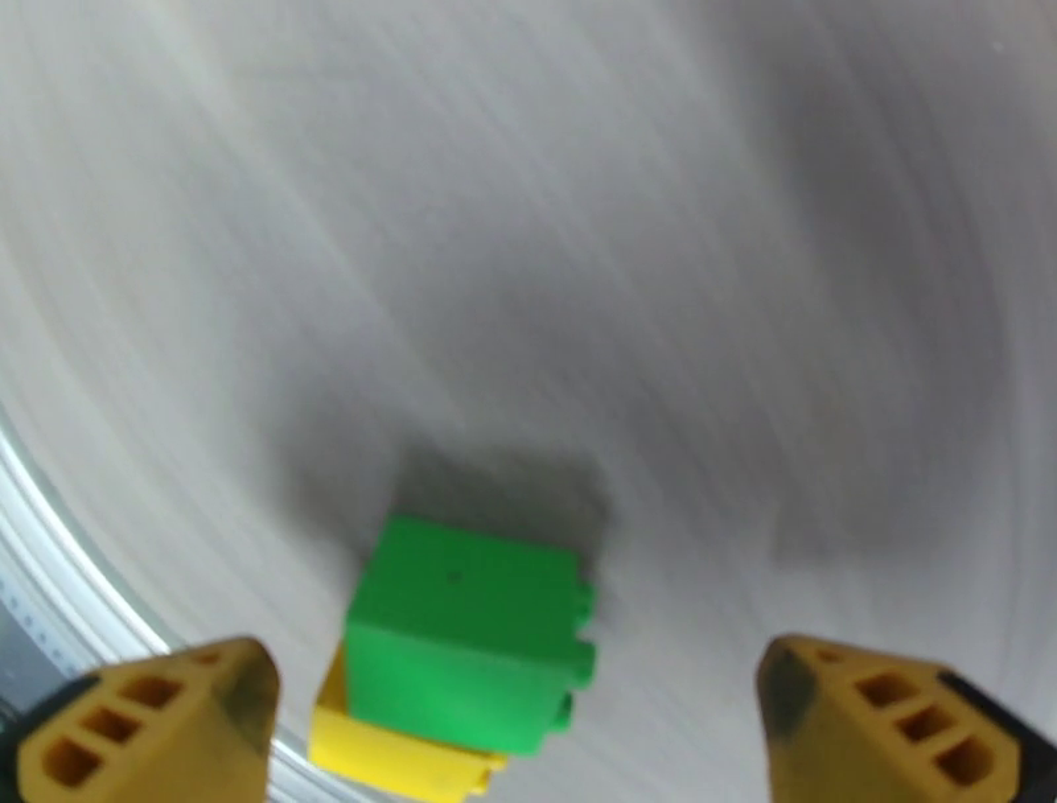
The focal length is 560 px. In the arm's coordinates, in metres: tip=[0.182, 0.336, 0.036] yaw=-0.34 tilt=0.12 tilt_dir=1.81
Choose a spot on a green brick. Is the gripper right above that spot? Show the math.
Green brick: pixel (465, 631)
Spot straight below the gripper: (538, 679)
Error right in the picture ≈ -0.013 m
Error up in the picture ≈ 0.011 m
Picture right, in the arm's axes = (cos(yaw), sin(yaw)) = (cos(-0.34), sin(-0.34)) = (0.943, -0.333)
Picture up, in the arm's axes = (-sin(yaw), cos(yaw)) = (0.333, 0.943)
Move = error right × picture right + error up × picture up = -0.013 × (0.943, -0.333) + 0.011 × (0.333, 0.943) = (-0.009, 0.015) m
Target = tip + move = (0.182, 0.336) + (-0.009, 0.015) = (0.173, 0.351) m
Length of the move = √((-0.009)² + 0.015²) = 0.017 m
Lined up (within 0.02 m)? 0.017 < 0.02, so yes
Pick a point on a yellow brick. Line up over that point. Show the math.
Yellow brick: pixel (397, 761)
Spot straight below the gripper: (538, 679)
Error right in the picture ≈ -0.031 m
Error up in the picture ≈ -0.032 m
Picture right, in the arm's axes = (cos(yaw), sin(yaw)) = (cos(-0.34), sin(-0.34)) = (0.943, -0.333)
Picture up, in the arm's axes = (-sin(yaw), cos(yaw)) = (0.333, 0.943)
Move = error right × picture right + error up × picture up = -0.031 × (0.943, -0.333) + (-0.032) × (0.333, 0.943) = (-0.040, -0.020) m
Target = tip + move = (0.182, 0.336) + (-0.040, -0.020) = (0.142, 0.316) m
Length of the move = √((-0.040)² + (-0.020)²) = 0.045 m
Lined up already (within 0.02 m)? 0.045 ≥ 0.02, so no
